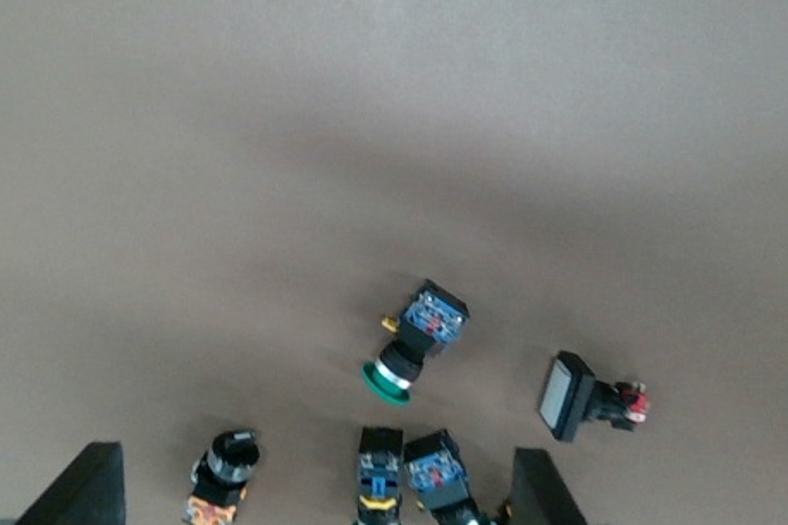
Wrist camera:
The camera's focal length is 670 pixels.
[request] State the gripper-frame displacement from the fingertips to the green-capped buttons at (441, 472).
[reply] right 0.062 metres, down 0.143 metres, forward 0.269 metres
